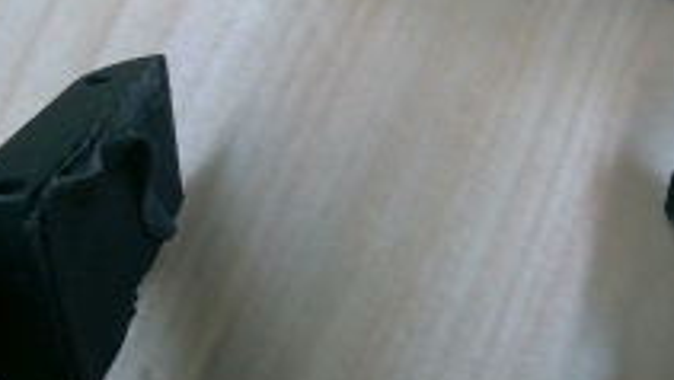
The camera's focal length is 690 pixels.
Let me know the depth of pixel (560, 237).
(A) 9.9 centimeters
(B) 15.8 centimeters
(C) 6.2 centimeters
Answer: A
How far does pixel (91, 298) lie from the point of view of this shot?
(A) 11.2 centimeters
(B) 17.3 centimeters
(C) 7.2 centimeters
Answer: C
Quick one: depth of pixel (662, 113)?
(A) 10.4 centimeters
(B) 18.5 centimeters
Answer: A
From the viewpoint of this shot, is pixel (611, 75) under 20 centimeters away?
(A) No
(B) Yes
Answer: B
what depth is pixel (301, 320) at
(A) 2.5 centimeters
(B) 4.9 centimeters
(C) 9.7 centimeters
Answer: C
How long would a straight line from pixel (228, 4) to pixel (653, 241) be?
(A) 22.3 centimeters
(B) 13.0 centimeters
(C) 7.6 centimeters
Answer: C
